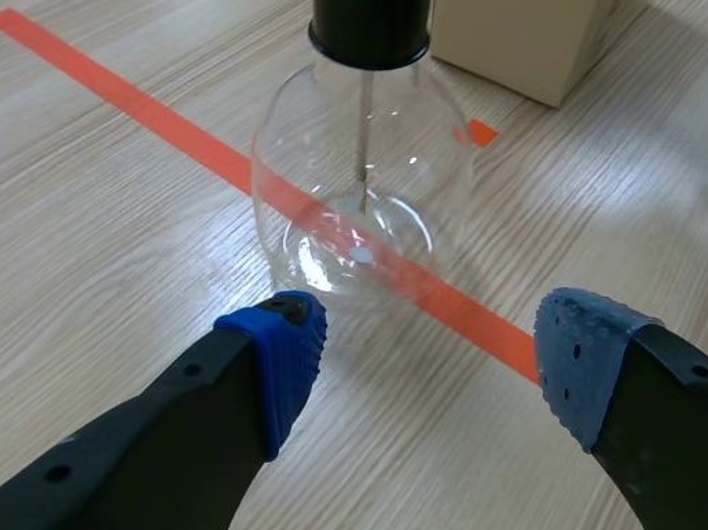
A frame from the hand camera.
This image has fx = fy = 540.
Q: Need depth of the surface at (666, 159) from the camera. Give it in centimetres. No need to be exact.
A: 31 centimetres
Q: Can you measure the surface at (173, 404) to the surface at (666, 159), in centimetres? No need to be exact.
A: 33 centimetres
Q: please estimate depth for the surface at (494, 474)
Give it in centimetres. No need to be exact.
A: 21 centimetres
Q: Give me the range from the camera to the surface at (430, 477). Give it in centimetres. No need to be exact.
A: 21 centimetres
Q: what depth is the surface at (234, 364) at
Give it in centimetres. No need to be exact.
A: 10 centimetres
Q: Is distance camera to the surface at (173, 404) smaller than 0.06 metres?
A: no
